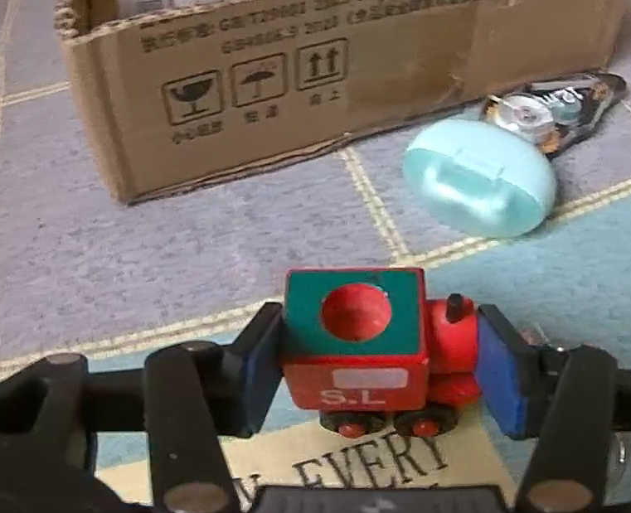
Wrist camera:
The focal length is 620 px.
Measure the straight-line distance from the spot at <609, 401> to the toy train @ <377, 353>. [centimeters] Answer in a sentence.
Answer: The Euclidean distance from the spot at <609, 401> to the toy train @ <377, 353> measures 6.5 cm.
Given 27 cm, is the spot at <468, 365> nearer the camera than that? (yes/no)
Answer: Yes
For this image, determine the depth of the spot at <55, 418>. [centimeters] Answer in a sentence.
Answer: The spot at <55, 418> appears at a camera distance of 8.1 cm.
Distance, the spot at <242, 0> to the spot at <55, 418>? [centimeters] Answer in a sentence.
Answer: Between the spot at <242, 0> and the spot at <55, 418>, the distance is 14.6 cm.
